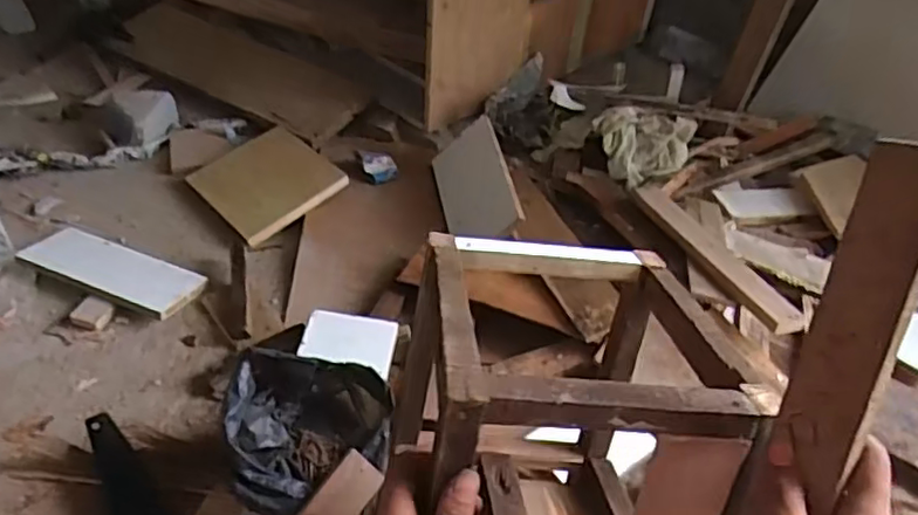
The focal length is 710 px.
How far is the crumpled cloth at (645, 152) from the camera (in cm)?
128.1
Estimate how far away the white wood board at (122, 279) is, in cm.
105.7
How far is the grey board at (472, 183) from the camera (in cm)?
119.6
